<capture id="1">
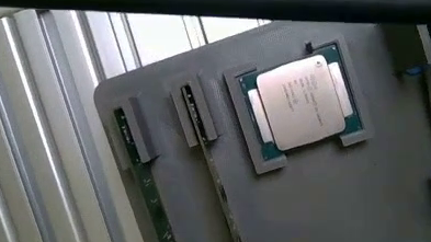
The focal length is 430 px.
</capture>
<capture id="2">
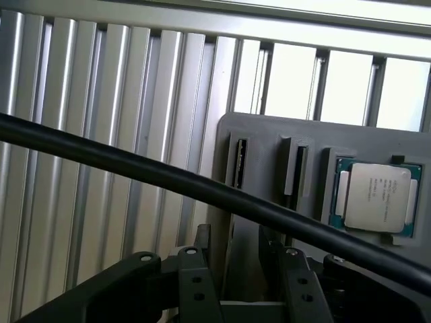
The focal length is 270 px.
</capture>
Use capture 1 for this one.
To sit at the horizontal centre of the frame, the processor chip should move left.
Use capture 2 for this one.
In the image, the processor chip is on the right.
